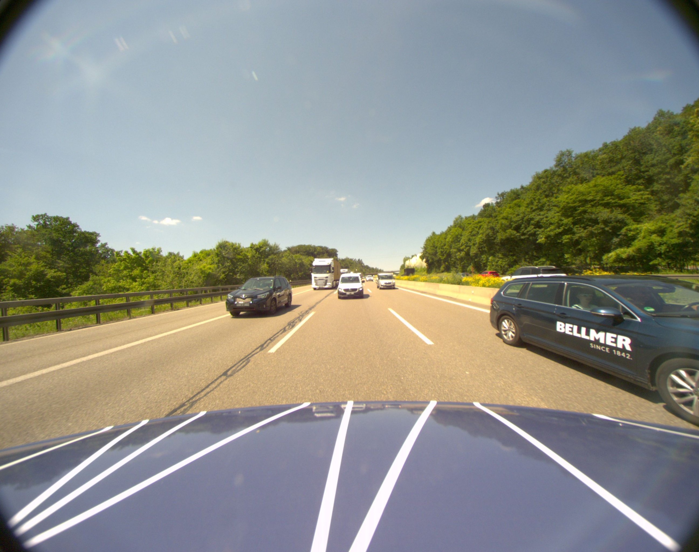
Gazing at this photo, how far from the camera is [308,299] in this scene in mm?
18758

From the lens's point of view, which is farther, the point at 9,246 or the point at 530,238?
the point at 9,246

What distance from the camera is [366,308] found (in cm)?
1271

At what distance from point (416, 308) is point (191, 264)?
1208 inches

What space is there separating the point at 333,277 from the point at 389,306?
19061 mm

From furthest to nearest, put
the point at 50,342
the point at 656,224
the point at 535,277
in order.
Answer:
the point at 656,224
the point at 535,277
the point at 50,342

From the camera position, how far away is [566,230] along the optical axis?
3220cm

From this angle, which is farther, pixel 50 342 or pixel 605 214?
pixel 605 214

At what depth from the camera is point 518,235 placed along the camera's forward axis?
3933 centimetres

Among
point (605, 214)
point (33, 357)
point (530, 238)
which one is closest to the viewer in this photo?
point (33, 357)

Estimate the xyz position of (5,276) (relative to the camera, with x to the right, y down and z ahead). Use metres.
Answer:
(-50.75, -0.25, 36.06)

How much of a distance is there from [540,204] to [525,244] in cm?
626

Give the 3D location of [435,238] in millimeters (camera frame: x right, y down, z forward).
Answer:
(27569, -13047, 79954)

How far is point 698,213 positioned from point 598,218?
394 inches

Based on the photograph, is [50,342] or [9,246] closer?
[50,342]

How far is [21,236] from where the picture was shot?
139 ft

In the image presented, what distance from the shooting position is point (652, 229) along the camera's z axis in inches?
967

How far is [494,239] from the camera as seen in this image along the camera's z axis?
4820 centimetres

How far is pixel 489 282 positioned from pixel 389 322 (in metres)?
7.35

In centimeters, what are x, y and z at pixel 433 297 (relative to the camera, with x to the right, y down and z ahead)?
(565, 129, 1674)

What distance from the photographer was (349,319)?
31.3 ft

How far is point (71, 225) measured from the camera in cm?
4882

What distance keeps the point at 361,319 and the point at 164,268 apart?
29452 millimetres
